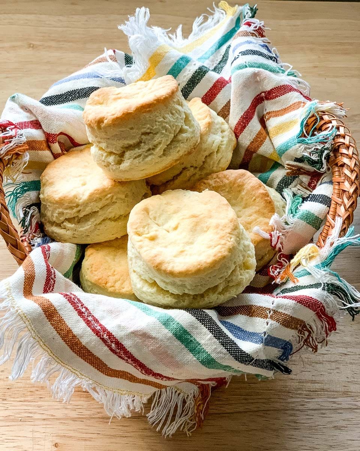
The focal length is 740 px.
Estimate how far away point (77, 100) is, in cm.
49.3
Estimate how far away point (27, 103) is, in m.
0.468
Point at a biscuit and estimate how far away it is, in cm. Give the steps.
Position in the image: (187, 250)
Opposite edges: (128, 232), (254, 271)
Apparent size = sqrt((254 - 128)^2 + (271 - 232)^2) = 132 px
Physical size ≈ 7.3 cm
Depth = focal length * physical size / apparent size = 740 * 7.3 / 132 = 40.9 cm
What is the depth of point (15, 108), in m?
0.472
